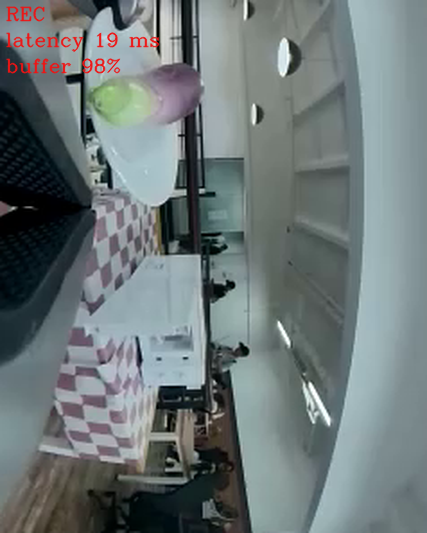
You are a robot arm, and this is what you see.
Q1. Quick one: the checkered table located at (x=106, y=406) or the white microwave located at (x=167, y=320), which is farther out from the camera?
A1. checkered table

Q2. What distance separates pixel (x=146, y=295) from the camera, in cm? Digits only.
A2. 80.6

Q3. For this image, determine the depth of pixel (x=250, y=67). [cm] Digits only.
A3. 546.4

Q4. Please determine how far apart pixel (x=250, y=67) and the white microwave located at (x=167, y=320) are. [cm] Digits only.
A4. 698.3

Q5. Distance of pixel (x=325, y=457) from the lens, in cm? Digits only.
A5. 280.9

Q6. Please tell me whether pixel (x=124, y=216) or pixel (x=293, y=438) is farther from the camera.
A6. pixel (x=293, y=438)

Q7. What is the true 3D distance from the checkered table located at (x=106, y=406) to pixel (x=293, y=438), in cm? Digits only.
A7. 606.7

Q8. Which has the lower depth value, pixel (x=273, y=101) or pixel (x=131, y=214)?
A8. pixel (x=131, y=214)

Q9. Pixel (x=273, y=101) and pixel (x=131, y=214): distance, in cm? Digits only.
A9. 634.3

